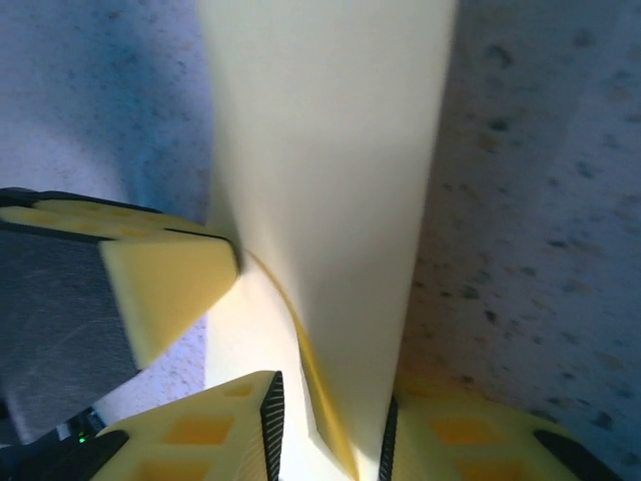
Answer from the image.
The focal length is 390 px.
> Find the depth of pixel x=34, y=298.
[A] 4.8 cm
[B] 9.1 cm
[B] 9.1 cm
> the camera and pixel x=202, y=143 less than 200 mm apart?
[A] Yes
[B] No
[A] Yes
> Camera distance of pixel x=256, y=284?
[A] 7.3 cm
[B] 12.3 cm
[B] 12.3 cm
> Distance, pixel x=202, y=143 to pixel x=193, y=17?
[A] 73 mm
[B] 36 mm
[B] 36 mm
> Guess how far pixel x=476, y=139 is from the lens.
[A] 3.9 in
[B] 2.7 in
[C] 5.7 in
[B] 2.7 in
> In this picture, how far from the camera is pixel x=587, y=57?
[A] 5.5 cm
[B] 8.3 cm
[A] 5.5 cm
